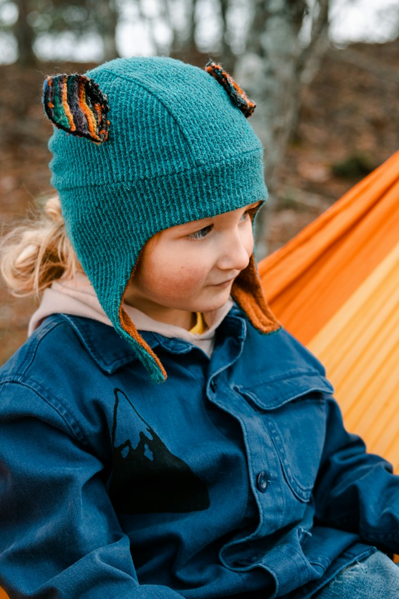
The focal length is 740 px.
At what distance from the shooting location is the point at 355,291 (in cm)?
195

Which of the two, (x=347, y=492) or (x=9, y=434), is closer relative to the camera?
(x=9, y=434)

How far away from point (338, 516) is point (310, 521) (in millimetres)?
100

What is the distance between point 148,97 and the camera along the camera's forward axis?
1160 millimetres

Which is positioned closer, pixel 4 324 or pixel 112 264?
pixel 112 264

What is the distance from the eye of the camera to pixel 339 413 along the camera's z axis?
5.05 ft

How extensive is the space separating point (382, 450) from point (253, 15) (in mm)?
1806

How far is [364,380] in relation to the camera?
1777 millimetres

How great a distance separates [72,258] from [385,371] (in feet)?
2.76

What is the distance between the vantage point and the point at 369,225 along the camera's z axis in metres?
2.02

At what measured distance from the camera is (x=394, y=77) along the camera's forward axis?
24.3ft

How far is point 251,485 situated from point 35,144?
5.20 metres

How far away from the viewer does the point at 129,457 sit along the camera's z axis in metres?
1.17

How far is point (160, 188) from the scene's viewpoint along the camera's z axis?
1.15 metres

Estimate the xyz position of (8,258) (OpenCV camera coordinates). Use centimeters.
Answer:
(-38, -8, 145)

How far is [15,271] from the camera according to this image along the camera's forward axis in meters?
1.45

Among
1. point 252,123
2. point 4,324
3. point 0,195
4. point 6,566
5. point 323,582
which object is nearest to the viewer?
point 6,566

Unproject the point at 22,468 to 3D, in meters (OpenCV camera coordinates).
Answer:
(-0.26, 0.25, 1.09)

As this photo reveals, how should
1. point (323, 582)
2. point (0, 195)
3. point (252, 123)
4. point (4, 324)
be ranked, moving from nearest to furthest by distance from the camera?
point (323, 582) → point (252, 123) → point (4, 324) → point (0, 195)

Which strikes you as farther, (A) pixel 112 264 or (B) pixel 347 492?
(B) pixel 347 492

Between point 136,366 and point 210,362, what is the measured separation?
0.16 m

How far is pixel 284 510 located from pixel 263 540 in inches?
2.5

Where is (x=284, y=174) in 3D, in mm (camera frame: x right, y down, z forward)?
(634, -928, 5563)
